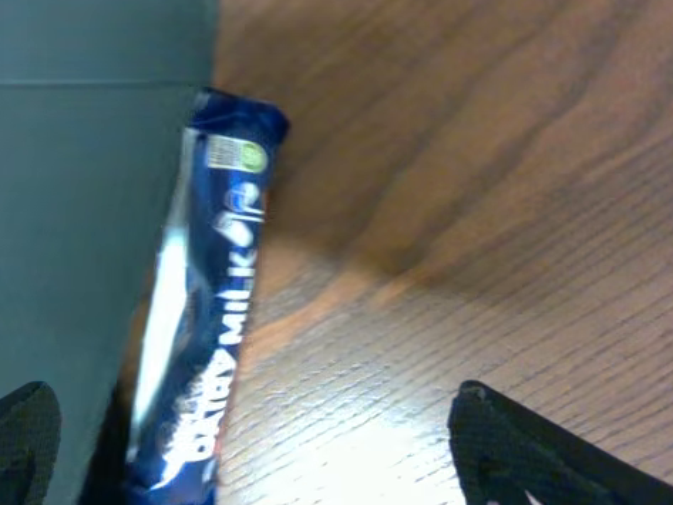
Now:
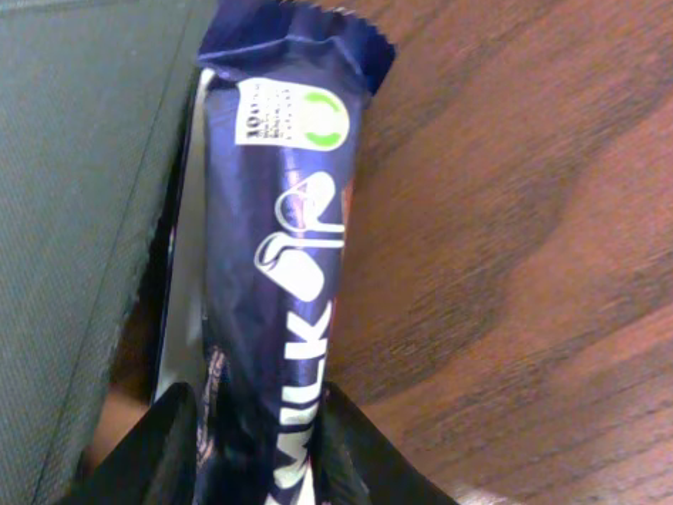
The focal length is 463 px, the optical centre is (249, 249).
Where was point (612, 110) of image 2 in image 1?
[395, 162]
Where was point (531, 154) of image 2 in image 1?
[357, 183]
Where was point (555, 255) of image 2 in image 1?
[368, 238]
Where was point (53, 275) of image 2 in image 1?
[81, 249]
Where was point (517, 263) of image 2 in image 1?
[350, 242]
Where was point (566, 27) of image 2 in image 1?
[374, 118]
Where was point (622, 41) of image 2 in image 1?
[399, 128]
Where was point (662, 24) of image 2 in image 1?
[416, 121]
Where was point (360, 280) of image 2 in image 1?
[268, 252]
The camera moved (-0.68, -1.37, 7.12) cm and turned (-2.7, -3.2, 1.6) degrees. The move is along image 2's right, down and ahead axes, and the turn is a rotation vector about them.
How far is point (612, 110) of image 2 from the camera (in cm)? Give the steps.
In image 1: (395, 162)
Lens distortion: small
Without the rotation = (395, 162) rotated by (2.7, 3.2, -1.6) degrees = (423, 133)
Parallax in x = 423 - 612 = -189 px
Pixels from centre = 423 - 249 = 174 px
Depth = (focal length * move right - pixels from centre * move ahead) / parallax = (463 * (-0.68) - 174 * 7.12) / (-189) = (-314.84 - 1238.88) / (-189) = -1553.72 / (-189) = 8.2 cm
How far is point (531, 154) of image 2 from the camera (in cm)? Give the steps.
In image 1: (357, 183)
Lens distortion: small
Without the rotation = (357, 183) rotated by (2.7, 3.2, -1.6) degrees = (383, 156)
Parallax in x = 383 - 531 = -148 px
Pixels from centre = 383 - 249 = 134 px
Depth = (focal length * move right - pixels from centre * move ahead) / parallax = (463 * (-0.68) - 134 * 7.12) / (-148) = (-314.84 - 954.08) / (-148) = -1268.92 / (-148) = 8.6 cm
